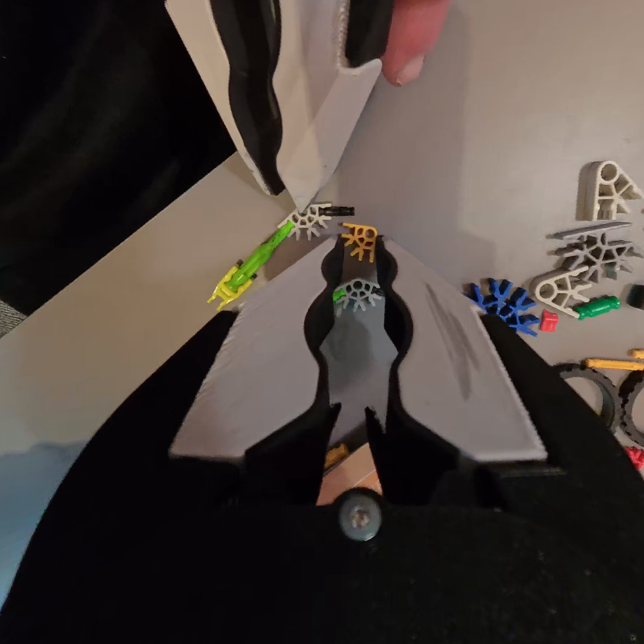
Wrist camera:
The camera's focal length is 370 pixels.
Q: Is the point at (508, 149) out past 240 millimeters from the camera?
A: No.
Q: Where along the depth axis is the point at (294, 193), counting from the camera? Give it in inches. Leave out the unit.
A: 5.0
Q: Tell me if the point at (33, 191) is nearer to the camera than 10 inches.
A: Yes.
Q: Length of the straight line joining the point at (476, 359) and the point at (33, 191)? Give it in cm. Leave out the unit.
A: 17.0
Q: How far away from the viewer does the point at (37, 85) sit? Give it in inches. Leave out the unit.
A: 5.2
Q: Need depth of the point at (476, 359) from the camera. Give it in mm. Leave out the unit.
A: 80
